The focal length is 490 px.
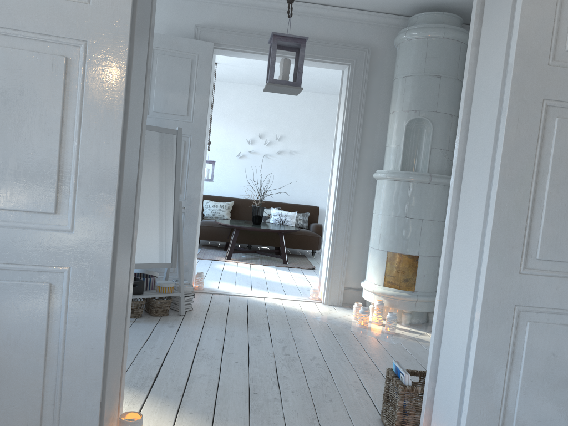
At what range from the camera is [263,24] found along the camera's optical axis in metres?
4.62

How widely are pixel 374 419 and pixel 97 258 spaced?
5.27 feet

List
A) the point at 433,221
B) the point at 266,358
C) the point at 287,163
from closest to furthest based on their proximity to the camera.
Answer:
the point at 266,358 → the point at 433,221 → the point at 287,163

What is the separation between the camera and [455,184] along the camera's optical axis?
2.05m

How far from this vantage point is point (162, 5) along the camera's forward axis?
453 centimetres

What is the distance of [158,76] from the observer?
4.42 metres

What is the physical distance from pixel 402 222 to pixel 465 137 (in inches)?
89.8

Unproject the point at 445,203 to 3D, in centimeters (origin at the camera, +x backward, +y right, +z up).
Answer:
(-429, 141, 16)

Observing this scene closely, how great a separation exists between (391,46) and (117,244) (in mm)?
3858

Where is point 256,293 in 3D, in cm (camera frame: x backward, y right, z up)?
(-493, -28, -72)

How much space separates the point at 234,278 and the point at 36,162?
13.9ft

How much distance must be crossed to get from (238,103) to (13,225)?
7.32 m

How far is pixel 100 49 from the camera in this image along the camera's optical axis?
5.08 ft

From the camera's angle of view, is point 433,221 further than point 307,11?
No

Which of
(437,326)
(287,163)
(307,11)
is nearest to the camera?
(437,326)

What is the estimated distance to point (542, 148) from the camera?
170 cm

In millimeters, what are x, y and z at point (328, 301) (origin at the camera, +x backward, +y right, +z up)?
(-4813, 437, -777)

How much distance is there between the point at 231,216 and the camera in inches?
331

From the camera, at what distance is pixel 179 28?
4.56m

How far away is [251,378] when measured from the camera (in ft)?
9.20

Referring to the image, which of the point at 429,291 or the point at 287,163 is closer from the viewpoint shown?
the point at 429,291

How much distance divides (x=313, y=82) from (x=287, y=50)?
5.04m

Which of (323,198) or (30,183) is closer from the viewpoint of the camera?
(30,183)
